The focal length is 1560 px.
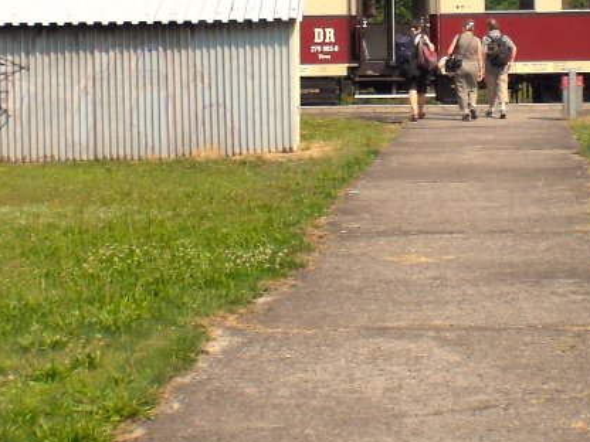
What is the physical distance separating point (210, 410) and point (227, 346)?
134 cm

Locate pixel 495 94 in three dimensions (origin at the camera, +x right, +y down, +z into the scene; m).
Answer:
(3.24, -2.05, 24.97)

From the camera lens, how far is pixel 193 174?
57.3ft

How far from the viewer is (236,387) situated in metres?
7.73

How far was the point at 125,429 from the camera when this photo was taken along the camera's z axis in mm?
7040

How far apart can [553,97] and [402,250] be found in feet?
61.3

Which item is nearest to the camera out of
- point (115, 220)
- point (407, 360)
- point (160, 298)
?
point (407, 360)

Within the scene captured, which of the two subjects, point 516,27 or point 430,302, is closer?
point 430,302

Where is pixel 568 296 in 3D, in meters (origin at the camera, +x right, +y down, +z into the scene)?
(1.74, 0.49, 9.87)

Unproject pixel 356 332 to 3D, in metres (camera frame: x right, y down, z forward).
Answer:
(0.36, 0.64, 8.96)

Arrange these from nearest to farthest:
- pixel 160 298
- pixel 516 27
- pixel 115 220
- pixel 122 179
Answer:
pixel 160 298
pixel 115 220
pixel 122 179
pixel 516 27

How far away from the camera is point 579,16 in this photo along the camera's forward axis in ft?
94.3

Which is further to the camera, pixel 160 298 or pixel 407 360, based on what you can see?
pixel 160 298

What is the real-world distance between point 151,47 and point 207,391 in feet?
41.3

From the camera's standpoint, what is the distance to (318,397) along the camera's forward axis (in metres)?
7.50

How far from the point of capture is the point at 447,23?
28.6 meters

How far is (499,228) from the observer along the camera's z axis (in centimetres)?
1291

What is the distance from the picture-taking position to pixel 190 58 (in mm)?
19787

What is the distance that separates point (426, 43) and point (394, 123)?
92.2 inches

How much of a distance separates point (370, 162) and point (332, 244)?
6.04 meters

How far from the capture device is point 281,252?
455 inches

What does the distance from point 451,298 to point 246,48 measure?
10227 mm

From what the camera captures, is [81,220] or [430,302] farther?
[81,220]
